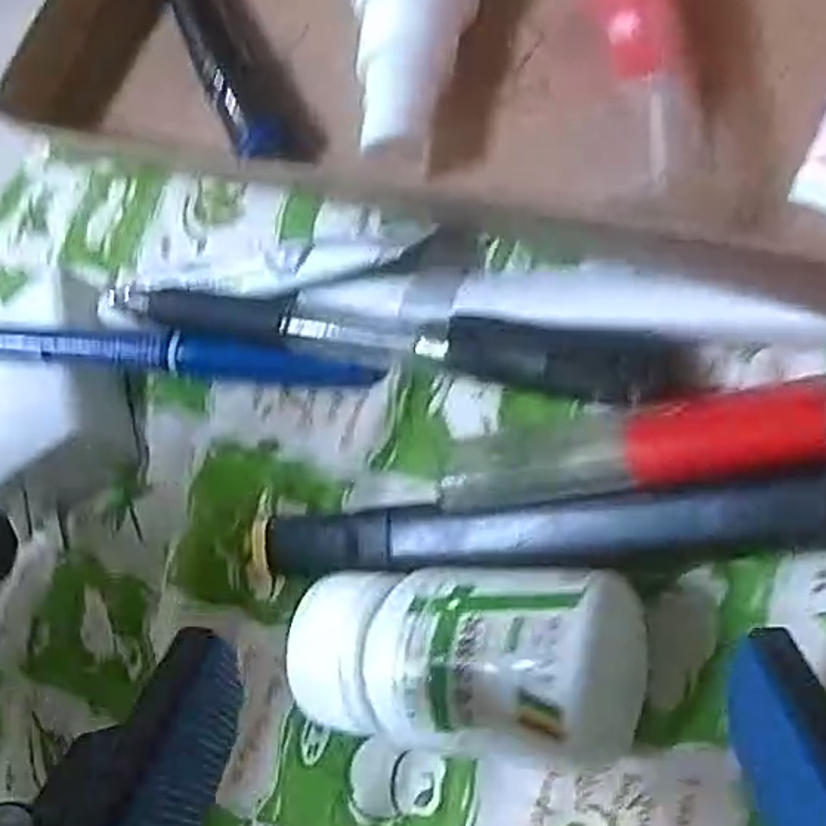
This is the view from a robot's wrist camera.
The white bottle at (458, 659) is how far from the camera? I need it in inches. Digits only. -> 5.7
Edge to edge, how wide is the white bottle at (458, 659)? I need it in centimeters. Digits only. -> 3.1
